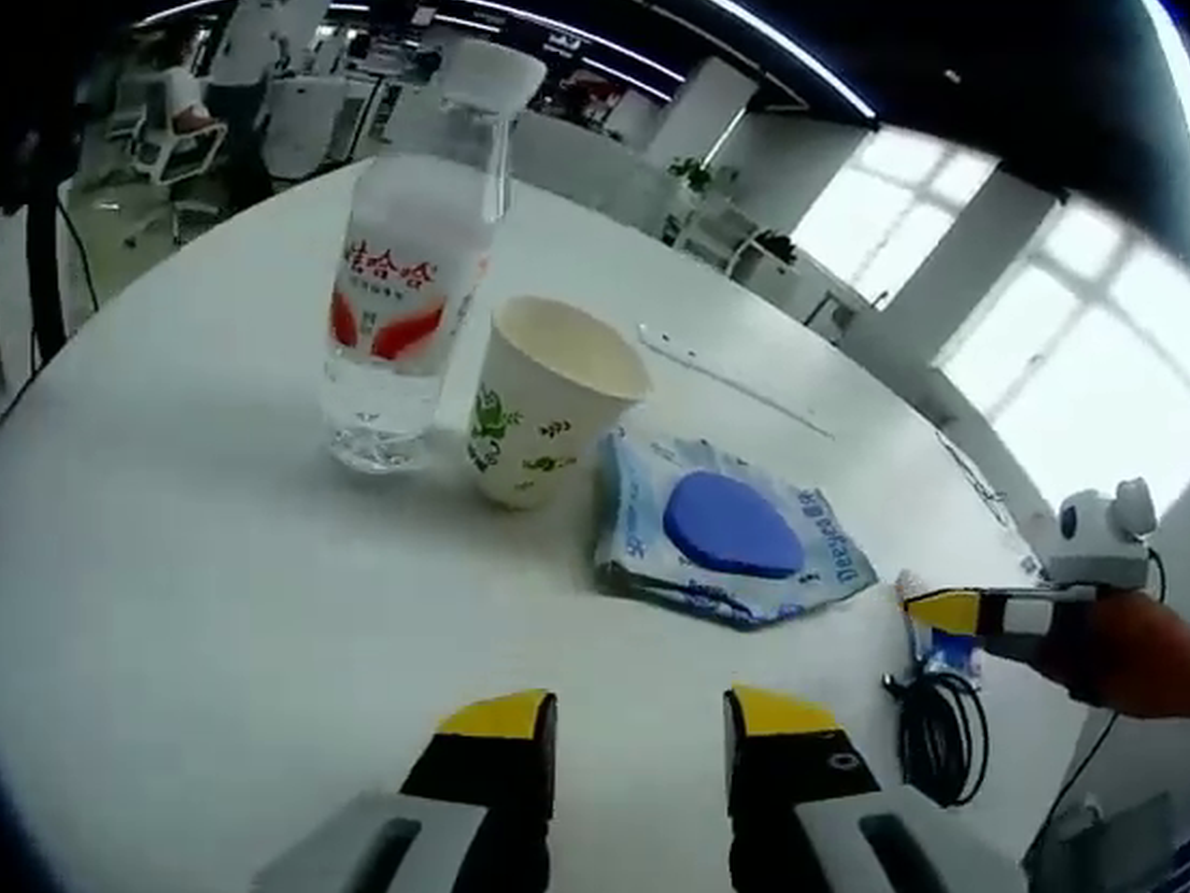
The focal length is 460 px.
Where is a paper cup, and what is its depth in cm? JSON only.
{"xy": [558, 379], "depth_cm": 15.8}
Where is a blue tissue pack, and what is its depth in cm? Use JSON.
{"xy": [803, 564], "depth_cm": 29.1}
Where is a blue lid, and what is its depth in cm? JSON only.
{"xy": [721, 521], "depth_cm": 26.9}
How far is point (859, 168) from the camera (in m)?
3.131
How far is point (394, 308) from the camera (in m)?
0.125
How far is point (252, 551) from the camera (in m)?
0.125
